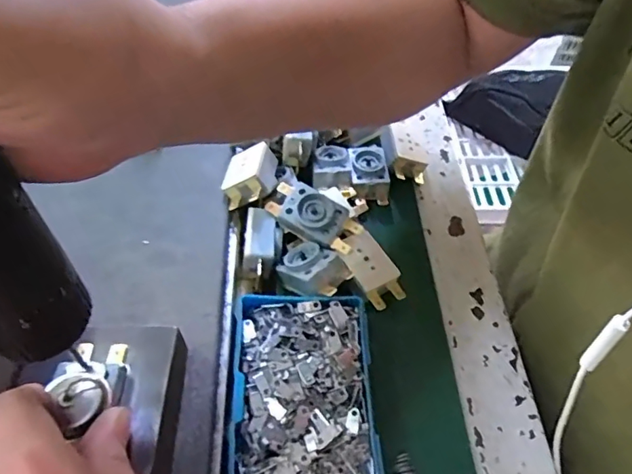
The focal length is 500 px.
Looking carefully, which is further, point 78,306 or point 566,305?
point 566,305

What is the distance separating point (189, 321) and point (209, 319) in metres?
0.011

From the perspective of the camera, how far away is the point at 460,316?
306mm

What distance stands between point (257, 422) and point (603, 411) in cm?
17.5

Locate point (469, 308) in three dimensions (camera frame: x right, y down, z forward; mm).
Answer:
(94, 43, 311)

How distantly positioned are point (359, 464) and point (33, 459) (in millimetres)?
146

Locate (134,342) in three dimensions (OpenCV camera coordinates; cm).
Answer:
(-8.4, 4.8, 23.3)

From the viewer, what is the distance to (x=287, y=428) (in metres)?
0.254

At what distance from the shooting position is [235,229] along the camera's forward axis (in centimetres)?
31.5

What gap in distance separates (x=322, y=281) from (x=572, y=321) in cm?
13.9

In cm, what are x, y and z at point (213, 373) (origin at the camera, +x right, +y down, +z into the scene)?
(-5.1, 6.8, 25.4)

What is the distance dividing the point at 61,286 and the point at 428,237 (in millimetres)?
237

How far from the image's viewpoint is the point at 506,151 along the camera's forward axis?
683mm

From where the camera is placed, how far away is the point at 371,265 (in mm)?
304

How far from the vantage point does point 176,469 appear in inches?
8.87

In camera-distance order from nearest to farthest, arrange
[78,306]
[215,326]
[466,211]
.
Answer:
[78,306], [215,326], [466,211]

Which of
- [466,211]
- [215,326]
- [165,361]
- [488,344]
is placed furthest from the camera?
[466,211]

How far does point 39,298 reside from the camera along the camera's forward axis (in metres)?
0.165

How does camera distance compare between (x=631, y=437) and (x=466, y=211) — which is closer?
(x=631, y=437)

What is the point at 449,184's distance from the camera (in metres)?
0.369

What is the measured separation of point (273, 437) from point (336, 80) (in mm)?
171

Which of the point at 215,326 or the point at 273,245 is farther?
the point at 273,245

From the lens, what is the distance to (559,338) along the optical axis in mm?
284
